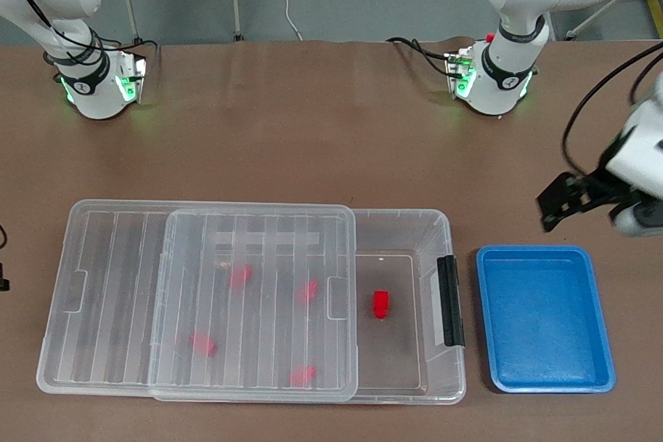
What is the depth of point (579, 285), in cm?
111.0
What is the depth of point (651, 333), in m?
1.073
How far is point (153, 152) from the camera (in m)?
1.262
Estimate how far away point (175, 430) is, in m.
1.017
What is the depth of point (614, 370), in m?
1.024
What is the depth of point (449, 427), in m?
1.008
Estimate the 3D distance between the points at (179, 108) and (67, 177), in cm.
34.5
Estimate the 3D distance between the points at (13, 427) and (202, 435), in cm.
40.6
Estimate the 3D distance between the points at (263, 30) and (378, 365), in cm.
203.3
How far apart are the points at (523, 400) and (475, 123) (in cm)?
71.3
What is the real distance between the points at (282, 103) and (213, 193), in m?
0.320
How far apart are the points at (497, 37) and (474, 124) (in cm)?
22.7
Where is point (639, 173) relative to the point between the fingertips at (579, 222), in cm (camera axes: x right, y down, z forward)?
-6.8, -2.6, -20.3
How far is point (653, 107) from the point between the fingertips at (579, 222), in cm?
22.3
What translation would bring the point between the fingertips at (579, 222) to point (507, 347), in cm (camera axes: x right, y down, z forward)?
10.0, 24.2, 43.6
